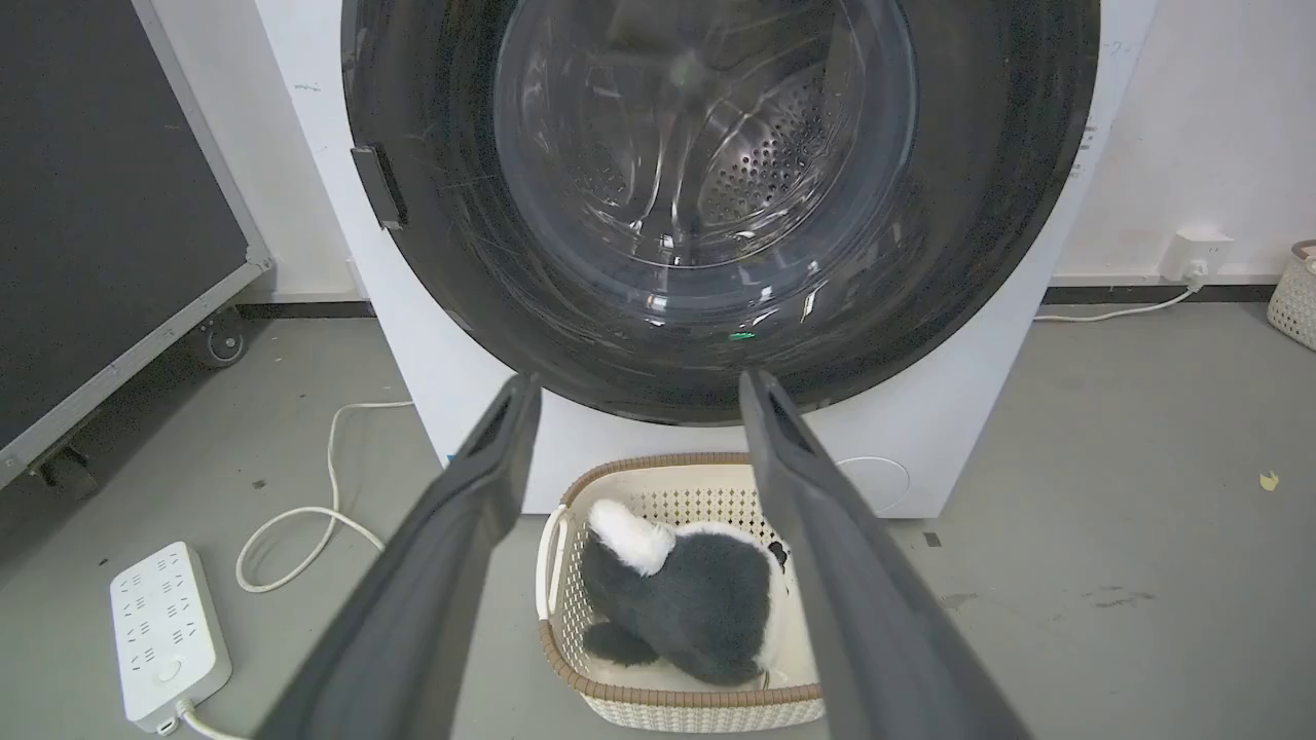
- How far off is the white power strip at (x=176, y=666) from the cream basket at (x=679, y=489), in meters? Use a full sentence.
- The direct distance between the cream basket at (x=679, y=489) and the white power strip at (x=176, y=666) works out to 0.587 m.
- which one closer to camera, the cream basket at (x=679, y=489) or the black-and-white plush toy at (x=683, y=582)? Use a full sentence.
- Out of the cream basket at (x=679, y=489) and the black-and-white plush toy at (x=683, y=582), closest to the camera is the black-and-white plush toy.
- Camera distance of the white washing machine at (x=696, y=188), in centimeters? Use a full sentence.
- The white washing machine at (x=696, y=188) sits 42.5 cm from the camera.
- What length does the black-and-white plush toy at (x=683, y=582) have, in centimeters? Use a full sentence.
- Taking its longest dimension, the black-and-white plush toy at (x=683, y=582) measures about 20.4 cm.
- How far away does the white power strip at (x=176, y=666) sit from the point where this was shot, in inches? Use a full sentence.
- The white power strip at (x=176, y=666) appears at a camera distance of 20.5 in.
